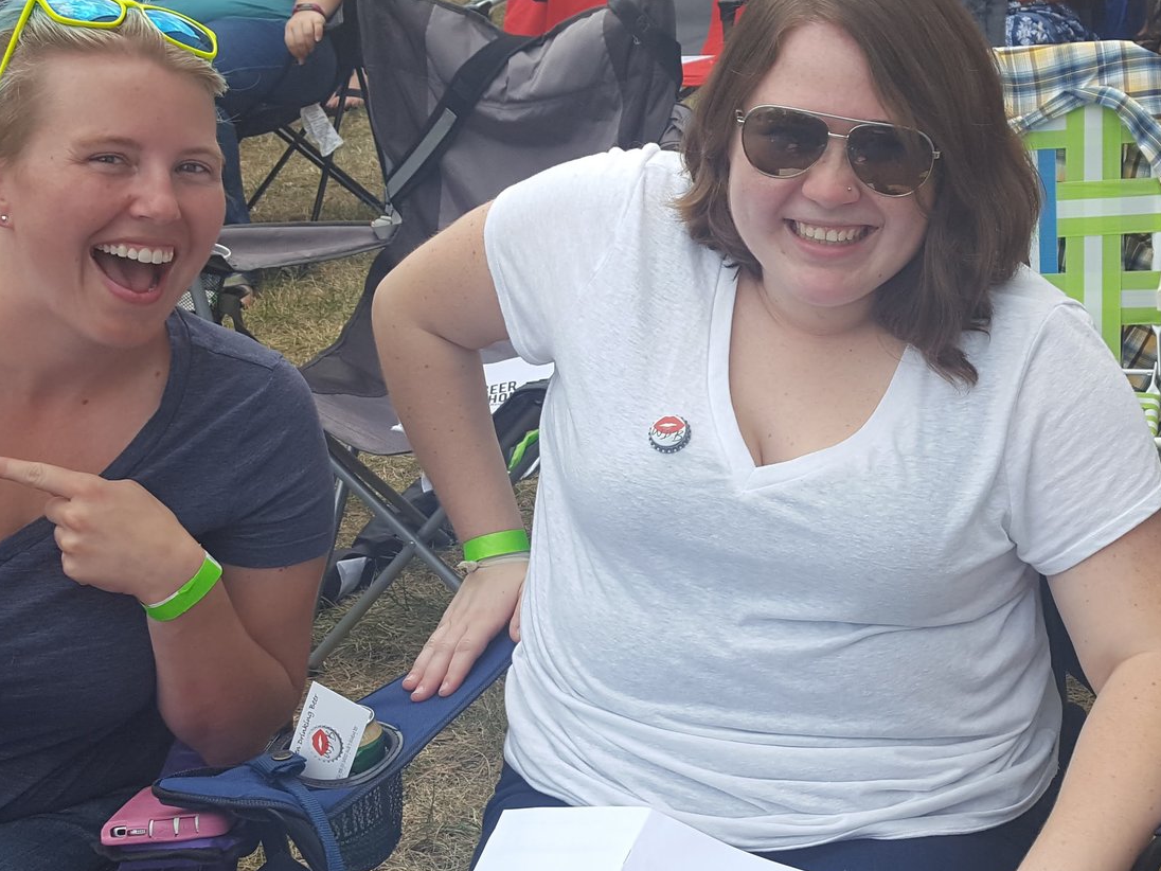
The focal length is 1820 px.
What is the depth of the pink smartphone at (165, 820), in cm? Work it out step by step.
Edges: (101, 827), (231, 827)
Real size across the view ≈ 13.2 cm
Size in pixels = 231 - 101 = 130 px
Distance = focal length · real size / size in pixels = 1820 · 13.2 / 130 = 184.8 cm
